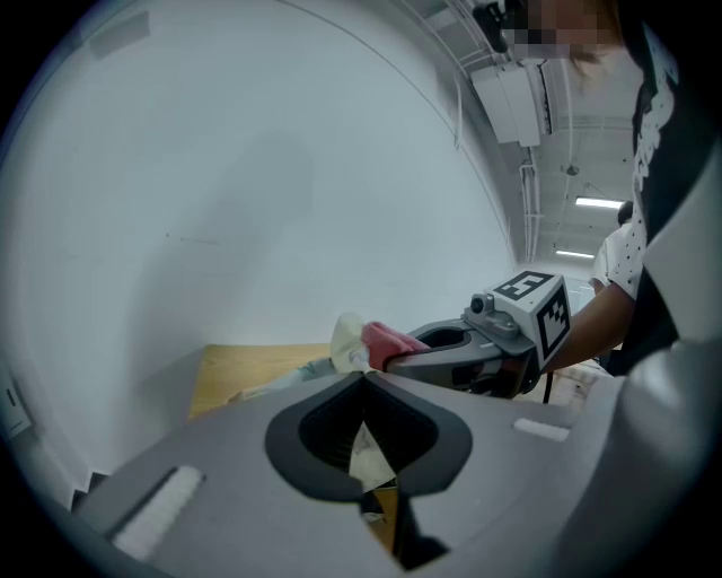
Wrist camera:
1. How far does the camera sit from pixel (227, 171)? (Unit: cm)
Maybe 29.5 cm.
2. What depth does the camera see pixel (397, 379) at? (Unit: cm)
Looks like 9.4 cm.
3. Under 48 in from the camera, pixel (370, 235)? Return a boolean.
True
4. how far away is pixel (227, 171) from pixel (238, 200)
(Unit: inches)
Best guess: 3.2 in.
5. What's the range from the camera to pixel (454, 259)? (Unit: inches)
Roughly 41.1 in.
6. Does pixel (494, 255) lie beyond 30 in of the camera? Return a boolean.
True
